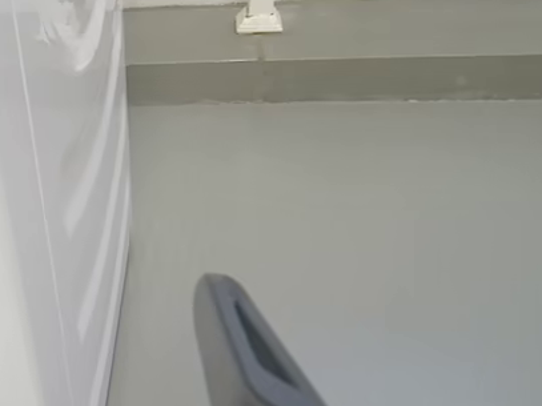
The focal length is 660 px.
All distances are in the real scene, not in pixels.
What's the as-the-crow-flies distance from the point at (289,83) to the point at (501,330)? ~46.2 cm
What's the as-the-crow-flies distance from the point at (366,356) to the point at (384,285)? ~10.0 cm
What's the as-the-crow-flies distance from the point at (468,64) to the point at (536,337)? ~47.0 cm
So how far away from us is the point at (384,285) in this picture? I'd estimate 72.2 cm.
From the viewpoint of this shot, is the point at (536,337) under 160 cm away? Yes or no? Yes.
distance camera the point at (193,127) 97.3 cm.
